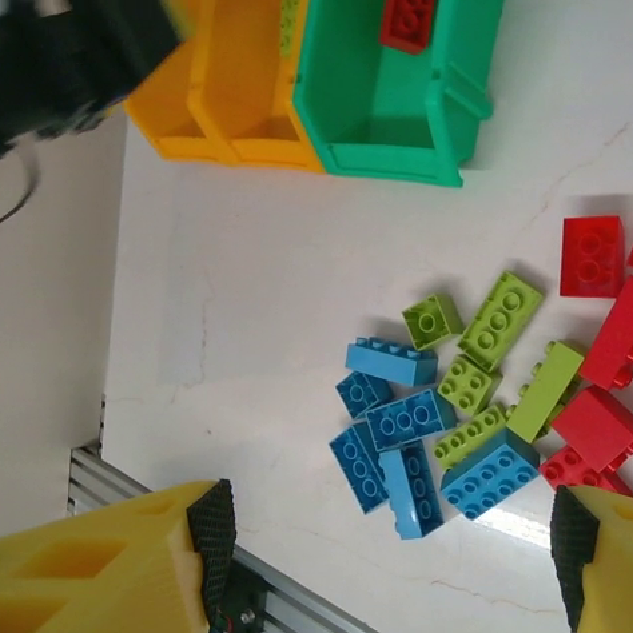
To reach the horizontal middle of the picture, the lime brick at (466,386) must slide left.
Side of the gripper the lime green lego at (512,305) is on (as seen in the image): right
